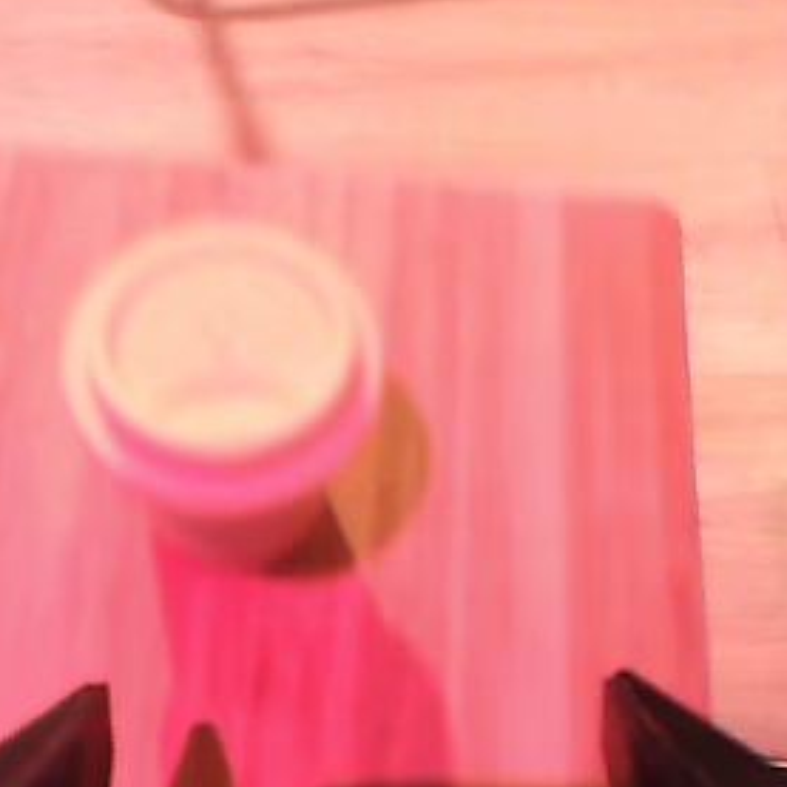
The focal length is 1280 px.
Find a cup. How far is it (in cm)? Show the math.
Pixel: (220, 365)
Opposite edges: (80, 299), (351, 456)
Apparent span = √((351 − 80)² + (456 − 299)²) = 313 px
Physical span ≈ 3.6 cm
Distance = focal length × physical span / apparent span = 1280 × 3.6 / 313 = 14.7 cm
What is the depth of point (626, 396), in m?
0.189
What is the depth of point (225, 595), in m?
0.173
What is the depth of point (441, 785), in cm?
16.3
